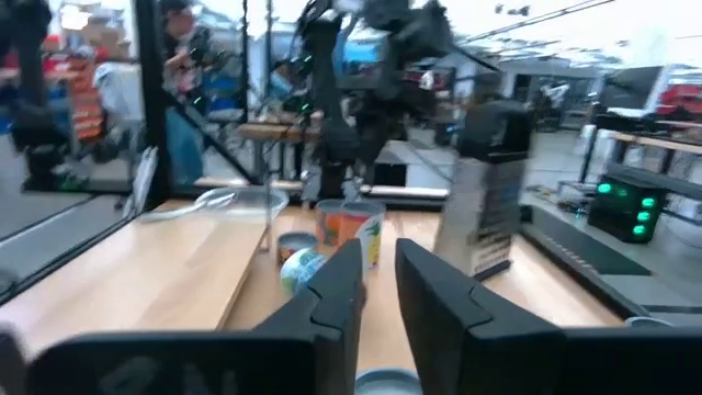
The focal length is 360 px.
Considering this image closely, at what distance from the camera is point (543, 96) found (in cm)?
422.2

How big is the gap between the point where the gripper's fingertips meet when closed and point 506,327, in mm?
54

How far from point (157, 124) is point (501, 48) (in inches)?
174.19

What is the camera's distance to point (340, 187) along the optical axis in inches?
29.84

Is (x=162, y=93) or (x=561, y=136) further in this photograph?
(x=561, y=136)

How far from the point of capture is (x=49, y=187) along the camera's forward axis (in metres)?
0.721

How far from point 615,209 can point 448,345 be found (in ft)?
11.781

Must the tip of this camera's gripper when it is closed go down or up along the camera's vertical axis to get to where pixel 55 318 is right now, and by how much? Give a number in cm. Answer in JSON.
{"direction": "down", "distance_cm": 8.4}

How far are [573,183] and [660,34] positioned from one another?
191.4cm

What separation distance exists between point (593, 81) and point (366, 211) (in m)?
4.699

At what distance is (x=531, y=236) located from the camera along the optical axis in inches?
25.85

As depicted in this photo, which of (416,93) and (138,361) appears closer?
(138,361)

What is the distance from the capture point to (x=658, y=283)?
2162mm

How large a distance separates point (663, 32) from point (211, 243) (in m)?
5.121

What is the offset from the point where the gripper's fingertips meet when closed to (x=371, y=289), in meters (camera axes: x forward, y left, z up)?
(0.360, -0.017, -0.101)

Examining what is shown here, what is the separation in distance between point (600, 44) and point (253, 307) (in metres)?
4.928

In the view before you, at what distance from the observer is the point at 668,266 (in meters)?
2.415

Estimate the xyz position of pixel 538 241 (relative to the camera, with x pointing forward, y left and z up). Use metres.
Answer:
(0.631, -0.335, -0.078)

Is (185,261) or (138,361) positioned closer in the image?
(138,361)

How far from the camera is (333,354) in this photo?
0.129ft

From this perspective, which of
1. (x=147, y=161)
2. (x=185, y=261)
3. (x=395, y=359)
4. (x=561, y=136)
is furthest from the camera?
(x=561, y=136)

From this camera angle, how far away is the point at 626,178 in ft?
9.494

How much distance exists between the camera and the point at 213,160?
0.771 m

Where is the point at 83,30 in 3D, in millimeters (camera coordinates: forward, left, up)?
(2177, 1645, 1037)

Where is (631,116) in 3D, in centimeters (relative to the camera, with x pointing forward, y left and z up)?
(317.9, -253.9, 73.2)

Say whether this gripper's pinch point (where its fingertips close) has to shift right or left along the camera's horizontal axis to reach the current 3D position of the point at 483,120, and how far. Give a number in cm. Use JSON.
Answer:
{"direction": "right", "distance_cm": 16.4}

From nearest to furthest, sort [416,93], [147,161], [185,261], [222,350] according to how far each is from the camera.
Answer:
[222,350]
[185,261]
[416,93]
[147,161]
